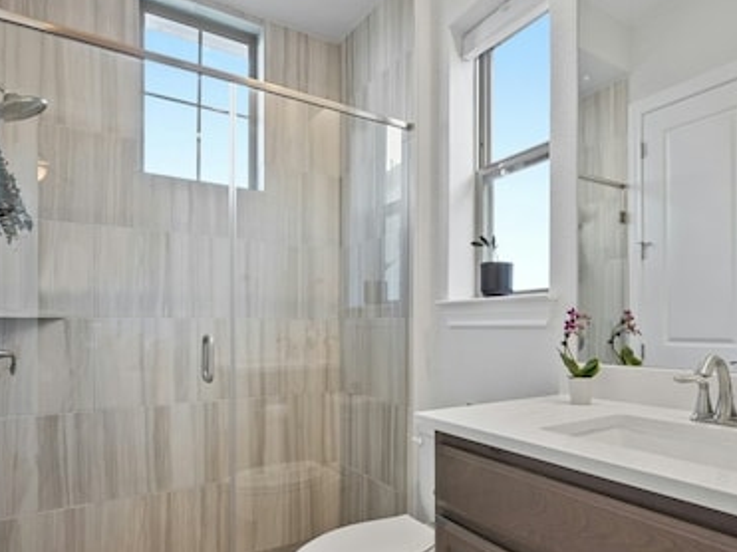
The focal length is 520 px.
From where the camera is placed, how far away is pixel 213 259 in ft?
7.38

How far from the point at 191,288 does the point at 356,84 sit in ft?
4.48

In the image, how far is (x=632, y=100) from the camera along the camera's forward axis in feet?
4.54

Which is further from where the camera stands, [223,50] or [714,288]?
[223,50]

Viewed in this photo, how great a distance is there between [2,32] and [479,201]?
1.66m

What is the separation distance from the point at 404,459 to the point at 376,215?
1.10 m

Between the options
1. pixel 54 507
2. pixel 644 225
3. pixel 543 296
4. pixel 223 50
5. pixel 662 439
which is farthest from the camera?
pixel 223 50

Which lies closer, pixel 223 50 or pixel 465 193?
pixel 465 193

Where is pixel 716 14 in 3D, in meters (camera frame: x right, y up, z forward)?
(0.84, 0.63, 1.18)

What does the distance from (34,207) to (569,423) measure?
1950mm

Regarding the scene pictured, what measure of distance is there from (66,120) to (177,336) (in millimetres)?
847

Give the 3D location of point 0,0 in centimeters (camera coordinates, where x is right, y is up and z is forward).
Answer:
(-136, 103, 243)

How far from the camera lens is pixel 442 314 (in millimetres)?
2150

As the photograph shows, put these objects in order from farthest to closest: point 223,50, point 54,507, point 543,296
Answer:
point 223,50 → point 54,507 → point 543,296

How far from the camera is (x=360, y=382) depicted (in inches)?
92.0

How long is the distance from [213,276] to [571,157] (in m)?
1.46

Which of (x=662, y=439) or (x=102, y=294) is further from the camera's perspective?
(x=102, y=294)

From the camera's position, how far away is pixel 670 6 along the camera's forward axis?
1.29 m

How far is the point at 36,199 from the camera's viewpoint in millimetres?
2094

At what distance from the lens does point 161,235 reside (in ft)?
7.34

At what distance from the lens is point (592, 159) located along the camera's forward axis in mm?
1496

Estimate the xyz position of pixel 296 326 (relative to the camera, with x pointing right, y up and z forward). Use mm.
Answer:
(-283, -232, 2331)

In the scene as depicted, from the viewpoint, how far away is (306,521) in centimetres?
225
